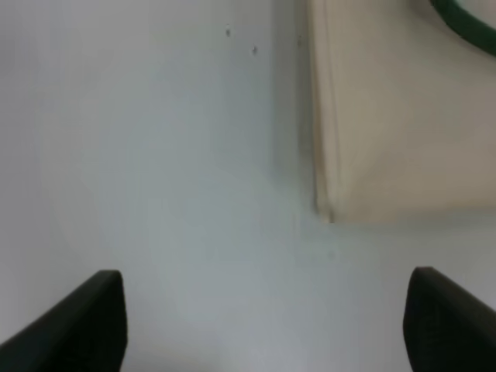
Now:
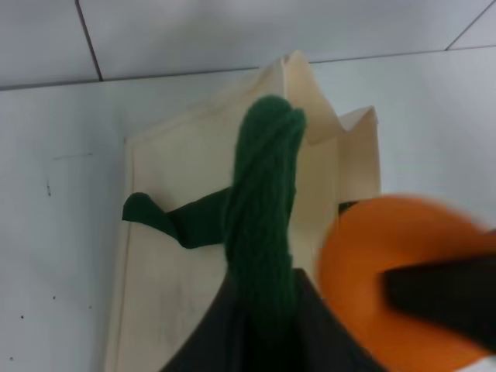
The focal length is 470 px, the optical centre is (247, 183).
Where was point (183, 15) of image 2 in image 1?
out of view
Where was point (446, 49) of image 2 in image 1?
out of view
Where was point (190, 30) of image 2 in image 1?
out of view
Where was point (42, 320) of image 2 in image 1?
out of view
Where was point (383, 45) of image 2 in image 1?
out of view
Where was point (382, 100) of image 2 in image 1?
out of view
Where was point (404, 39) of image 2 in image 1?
out of view
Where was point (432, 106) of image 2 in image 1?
out of view
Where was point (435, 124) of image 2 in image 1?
out of view
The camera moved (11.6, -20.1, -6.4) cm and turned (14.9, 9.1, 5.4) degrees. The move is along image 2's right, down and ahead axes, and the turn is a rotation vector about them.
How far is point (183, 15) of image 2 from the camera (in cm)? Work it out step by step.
Same point in image 1: out of view, so can't triangulate
Depth ≈ 43.6 cm
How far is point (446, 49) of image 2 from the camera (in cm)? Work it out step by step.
Same point in image 1: out of view, so can't triangulate
Depth ≈ 57.0 cm
